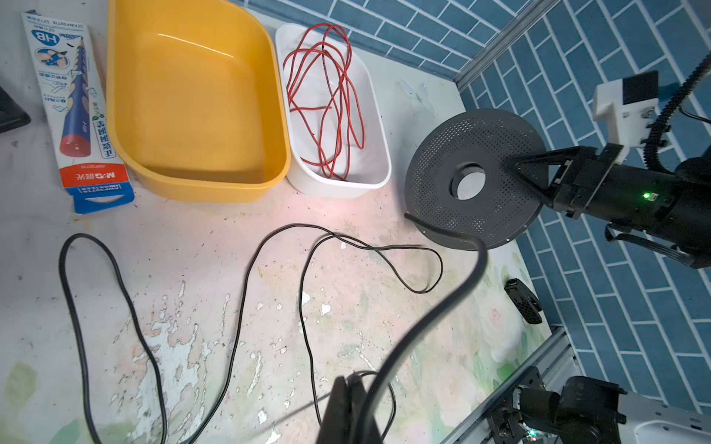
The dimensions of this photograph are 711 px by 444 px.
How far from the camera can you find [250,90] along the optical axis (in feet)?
1.215

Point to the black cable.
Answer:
(430, 313)

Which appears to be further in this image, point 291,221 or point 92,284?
point 291,221

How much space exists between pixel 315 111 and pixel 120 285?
35.1cm

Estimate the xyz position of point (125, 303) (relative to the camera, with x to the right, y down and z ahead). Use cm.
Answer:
(-21.3, 5.4, 24.0)

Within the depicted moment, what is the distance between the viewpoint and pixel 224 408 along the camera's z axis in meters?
0.256

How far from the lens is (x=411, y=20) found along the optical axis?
56.5 centimetres

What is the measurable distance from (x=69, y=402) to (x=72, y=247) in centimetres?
12.5

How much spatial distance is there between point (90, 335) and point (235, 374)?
0.132 metres

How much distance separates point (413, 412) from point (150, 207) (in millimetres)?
422

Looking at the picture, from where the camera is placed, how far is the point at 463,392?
16.86 inches

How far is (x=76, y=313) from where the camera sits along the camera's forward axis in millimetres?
221

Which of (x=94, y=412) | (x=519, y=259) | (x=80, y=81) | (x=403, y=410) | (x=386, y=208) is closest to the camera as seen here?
(x=94, y=412)

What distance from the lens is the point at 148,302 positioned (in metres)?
0.249

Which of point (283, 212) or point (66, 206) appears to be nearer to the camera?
point (66, 206)

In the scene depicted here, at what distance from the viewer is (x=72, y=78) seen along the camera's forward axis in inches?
10.02

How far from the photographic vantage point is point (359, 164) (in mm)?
442

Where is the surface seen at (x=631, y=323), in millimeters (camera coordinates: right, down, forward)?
(649, 169, 564)

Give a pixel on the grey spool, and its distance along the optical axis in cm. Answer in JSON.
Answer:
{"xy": [443, 184], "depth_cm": 41.7}
